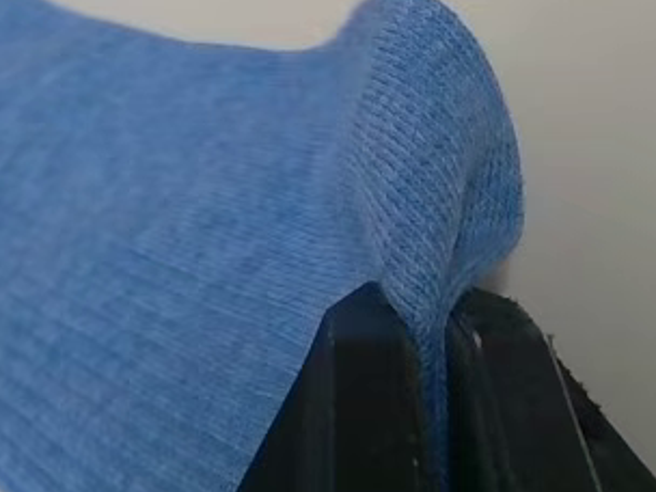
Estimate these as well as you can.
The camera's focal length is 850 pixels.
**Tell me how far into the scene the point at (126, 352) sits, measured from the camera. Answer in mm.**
116 millimeters

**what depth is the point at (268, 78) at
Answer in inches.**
5.6 inches

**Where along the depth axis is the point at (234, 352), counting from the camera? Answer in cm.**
11.0 centimeters

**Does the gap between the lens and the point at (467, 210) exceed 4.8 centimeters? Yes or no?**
yes

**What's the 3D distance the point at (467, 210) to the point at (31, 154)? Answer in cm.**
8.6 centimeters

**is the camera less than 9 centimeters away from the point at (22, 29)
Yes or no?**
no

